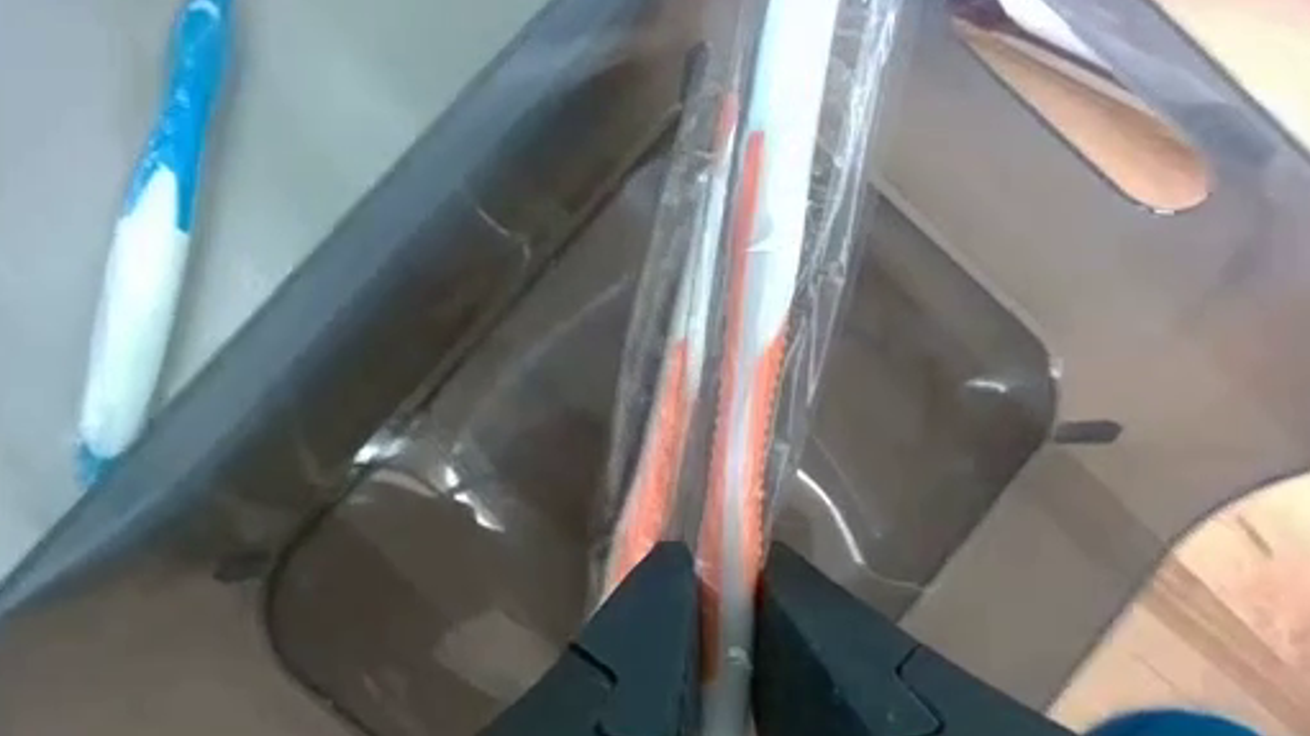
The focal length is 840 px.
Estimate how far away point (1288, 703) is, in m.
0.212
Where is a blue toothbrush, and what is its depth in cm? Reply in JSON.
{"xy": [152, 219], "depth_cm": 17.9}
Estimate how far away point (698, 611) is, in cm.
9.0
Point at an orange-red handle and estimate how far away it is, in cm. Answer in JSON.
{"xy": [734, 373], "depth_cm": 10.2}
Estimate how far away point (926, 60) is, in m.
0.208
